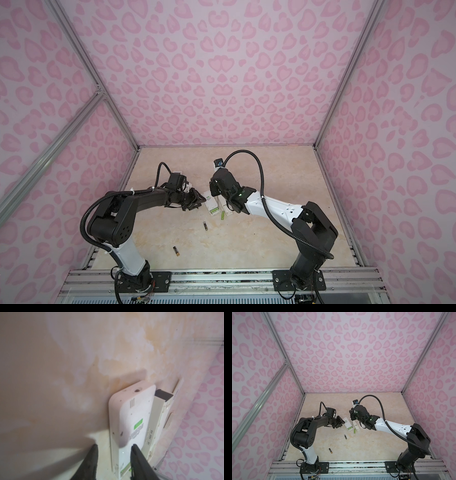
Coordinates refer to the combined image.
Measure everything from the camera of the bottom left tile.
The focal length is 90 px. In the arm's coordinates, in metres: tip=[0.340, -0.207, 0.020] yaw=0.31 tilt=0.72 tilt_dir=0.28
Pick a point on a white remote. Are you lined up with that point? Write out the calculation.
White remote: at (133, 413)
Going straight down, the gripper lands at: (105, 441)
Offset right in the picture ≈ 0.021 m
Offset up in the picture ≈ 0.035 m
Picture right, in the arm's axes = (cos(yaw), sin(yaw)) = (cos(0.31), sin(0.31)) = (0.952, 0.305)
Picture up, in the arm's axes = (-sin(yaw), cos(yaw)) = (-0.305, 0.952)
Move = offset right × picture right + offset up × picture up = 0.021 × (0.952, 0.305) + 0.035 × (-0.305, 0.952) = (0.009, 0.040) m
Goal = tip + move = (0.340, -0.207) + (0.009, 0.040) = (0.349, -0.167) m
Length of the move = √(0.009² + 0.040²) = 0.041 m
Lined up (within 0.02 m)? 0.041 ≥ 0.02, so no
